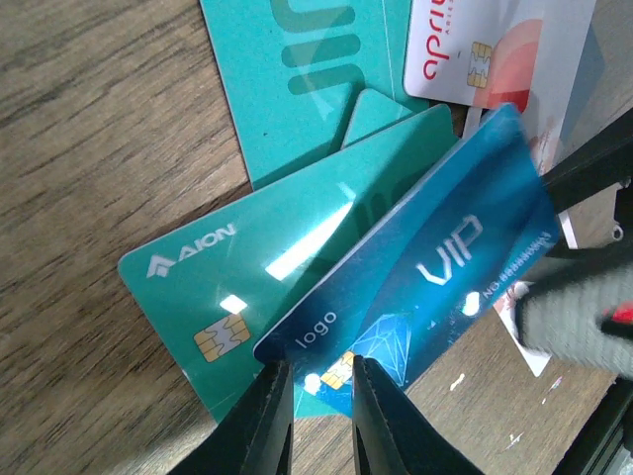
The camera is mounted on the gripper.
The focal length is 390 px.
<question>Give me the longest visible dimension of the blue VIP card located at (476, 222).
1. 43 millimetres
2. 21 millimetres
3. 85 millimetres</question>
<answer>3</answer>
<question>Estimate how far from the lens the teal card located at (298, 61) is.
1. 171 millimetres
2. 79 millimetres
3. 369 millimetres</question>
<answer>2</answer>
